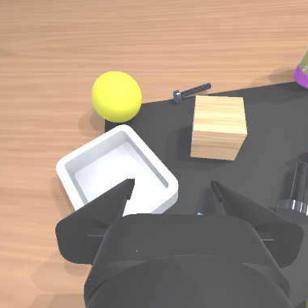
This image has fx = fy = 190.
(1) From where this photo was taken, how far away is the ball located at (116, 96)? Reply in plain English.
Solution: The depth is 193 mm.
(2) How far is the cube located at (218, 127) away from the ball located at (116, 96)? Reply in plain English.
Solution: About 106 mm.
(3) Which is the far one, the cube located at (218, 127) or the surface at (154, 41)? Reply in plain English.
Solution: The farther one is the surface at (154, 41).
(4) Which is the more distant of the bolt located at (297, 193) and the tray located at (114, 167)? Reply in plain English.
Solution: The tray sits farther back.
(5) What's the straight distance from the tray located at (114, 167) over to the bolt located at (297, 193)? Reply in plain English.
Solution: That's roughly 169 mm.
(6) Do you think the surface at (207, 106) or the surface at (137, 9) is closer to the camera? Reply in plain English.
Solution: It looks like the surface at (207, 106) is nearer.
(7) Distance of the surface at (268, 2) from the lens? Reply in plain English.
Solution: That's 376 mm.
